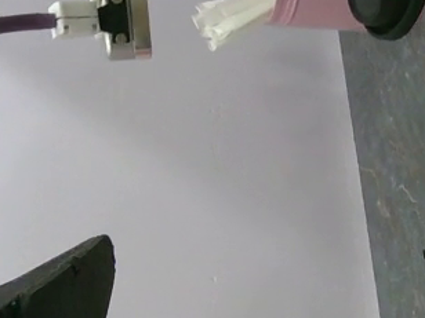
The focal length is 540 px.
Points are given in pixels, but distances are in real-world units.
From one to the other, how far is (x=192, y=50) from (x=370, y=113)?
0.27 meters

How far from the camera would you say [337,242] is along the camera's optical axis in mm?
702

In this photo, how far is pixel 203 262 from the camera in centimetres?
67.8

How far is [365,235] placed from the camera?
0.70 meters

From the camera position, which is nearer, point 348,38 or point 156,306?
point 156,306

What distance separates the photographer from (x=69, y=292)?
0.12m

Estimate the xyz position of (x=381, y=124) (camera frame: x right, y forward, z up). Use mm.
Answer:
(203, 636, 42)

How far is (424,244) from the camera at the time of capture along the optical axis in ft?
1.76

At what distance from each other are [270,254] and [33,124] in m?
0.35

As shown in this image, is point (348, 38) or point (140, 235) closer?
point (140, 235)

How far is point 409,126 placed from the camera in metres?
0.57

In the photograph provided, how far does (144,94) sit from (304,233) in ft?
0.94

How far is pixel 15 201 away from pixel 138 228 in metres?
0.15

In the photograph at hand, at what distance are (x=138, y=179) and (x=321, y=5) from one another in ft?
1.06

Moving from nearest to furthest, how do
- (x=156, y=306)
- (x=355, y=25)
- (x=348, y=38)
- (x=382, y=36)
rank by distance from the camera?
(x=382, y=36) → (x=355, y=25) → (x=156, y=306) → (x=348, y=38)

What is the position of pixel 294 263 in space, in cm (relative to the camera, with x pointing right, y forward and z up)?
(10.6, 68.8, -13.5)

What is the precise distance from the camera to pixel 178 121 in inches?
29.33

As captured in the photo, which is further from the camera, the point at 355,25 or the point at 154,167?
the point at 154,167

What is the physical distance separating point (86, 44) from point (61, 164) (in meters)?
0.18

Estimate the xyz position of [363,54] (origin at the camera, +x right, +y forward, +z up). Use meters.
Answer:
(0.196, 0.689, 0.136)

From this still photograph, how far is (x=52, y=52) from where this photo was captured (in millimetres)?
762

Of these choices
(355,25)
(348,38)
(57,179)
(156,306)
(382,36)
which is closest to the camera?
(382,36)

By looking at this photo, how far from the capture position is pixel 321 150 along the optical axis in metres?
0.75
